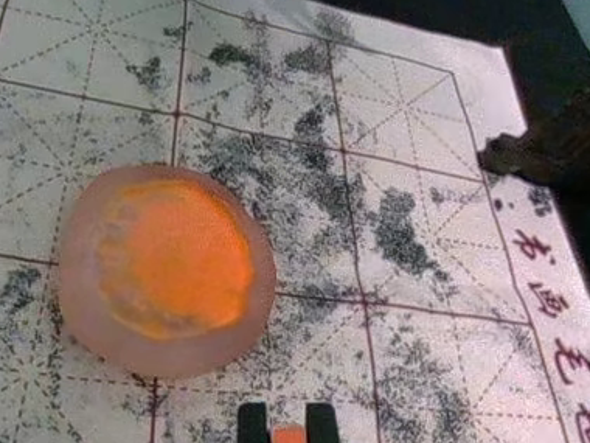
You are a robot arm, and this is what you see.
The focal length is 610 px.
range to point <59, 252> (centimetres)	26.2
how much farther point <44, 104> is than point <207, 442> (centimetres)	6.1
depth at point <260, 3> (centimetres)	41.2
distance point <483, 86> to point <207, 442> (centimetres)	33.0
estimated depth of point <134, 193> (centimetres)	27.6
viewer distance to point <483, 86> (centimetres)	45.3
